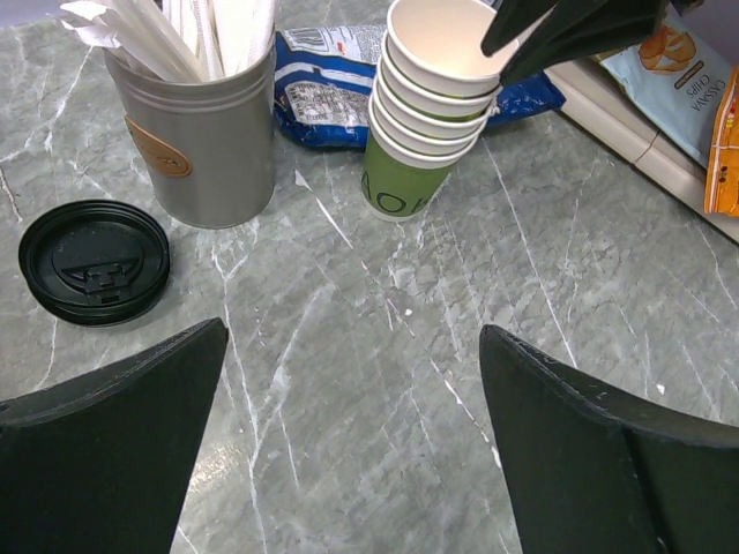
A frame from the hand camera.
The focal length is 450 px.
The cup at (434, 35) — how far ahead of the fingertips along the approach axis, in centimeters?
24.5 cm
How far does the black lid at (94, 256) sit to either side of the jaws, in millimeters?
left 196 mm
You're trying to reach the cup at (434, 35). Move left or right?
right
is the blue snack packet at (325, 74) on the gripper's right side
no
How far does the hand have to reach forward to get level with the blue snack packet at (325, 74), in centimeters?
34.7 cm
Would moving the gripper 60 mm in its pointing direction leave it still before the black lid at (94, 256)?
yes
